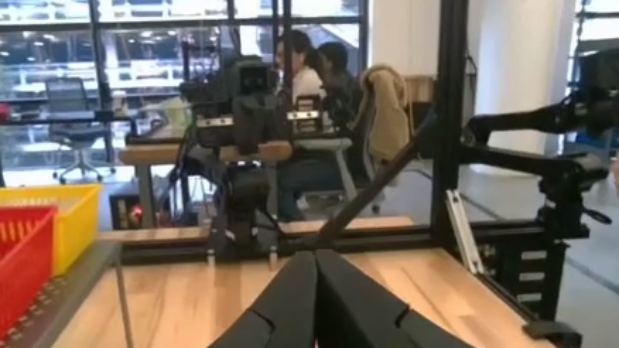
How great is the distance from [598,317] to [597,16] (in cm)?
337.0

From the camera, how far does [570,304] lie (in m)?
2.344

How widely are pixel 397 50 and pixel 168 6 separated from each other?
2.176 metres

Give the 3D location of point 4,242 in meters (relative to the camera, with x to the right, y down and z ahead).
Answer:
(-0.241, 0.054, 0.342)

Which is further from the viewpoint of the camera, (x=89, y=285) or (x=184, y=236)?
(x=184, y=236)

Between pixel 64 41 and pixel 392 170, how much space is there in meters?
4.351

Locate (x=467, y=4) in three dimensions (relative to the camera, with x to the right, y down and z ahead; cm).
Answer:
(25.2, -27.2, 76.5)

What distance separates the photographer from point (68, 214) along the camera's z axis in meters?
0.366

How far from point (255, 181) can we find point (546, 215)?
1.859ft

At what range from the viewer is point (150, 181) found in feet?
6.821

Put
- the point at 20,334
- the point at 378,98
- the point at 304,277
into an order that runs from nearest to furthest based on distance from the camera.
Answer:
the point at 304,277, the point at 20,334, the point at 378,98

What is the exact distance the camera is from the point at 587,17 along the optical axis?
4.488 meters

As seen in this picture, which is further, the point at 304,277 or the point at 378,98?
the point at 378,98

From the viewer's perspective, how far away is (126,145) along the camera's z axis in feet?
6.874

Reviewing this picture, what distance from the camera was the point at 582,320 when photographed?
86.41 inches

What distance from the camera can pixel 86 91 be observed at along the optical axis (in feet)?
13.980

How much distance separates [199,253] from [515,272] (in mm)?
582

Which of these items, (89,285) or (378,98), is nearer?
(89,285)

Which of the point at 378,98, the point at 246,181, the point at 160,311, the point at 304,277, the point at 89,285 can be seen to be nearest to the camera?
the point at 304,277

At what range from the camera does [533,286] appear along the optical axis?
2.883 feet

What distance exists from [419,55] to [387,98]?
6.714ft

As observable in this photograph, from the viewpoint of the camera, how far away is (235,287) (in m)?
0.696

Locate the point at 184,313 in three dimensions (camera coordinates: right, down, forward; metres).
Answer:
(-0.174, 0.193, 0.617)
